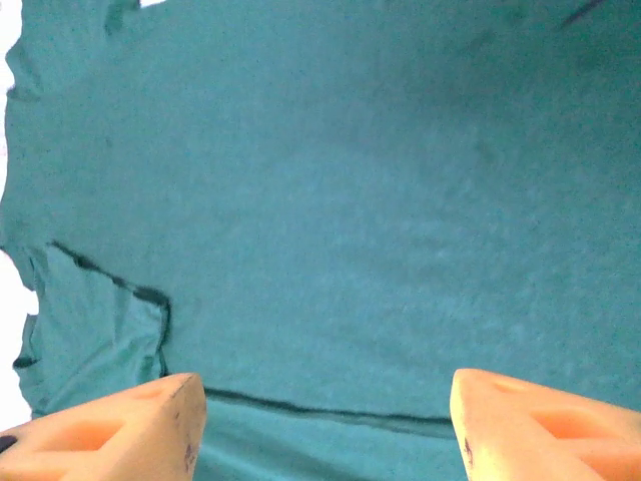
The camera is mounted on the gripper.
1. Using depth, how far is the cloth at (331, 180) from pixel (389, 76)?
6.8 centimetres.
2. quick check: pixel (454, 156) or the cloth at (331, 180) closer to cam?
Pixel (454, 156).
3. How much distance separates the camera from pixel (554, 311)?
18.9 centimetres.
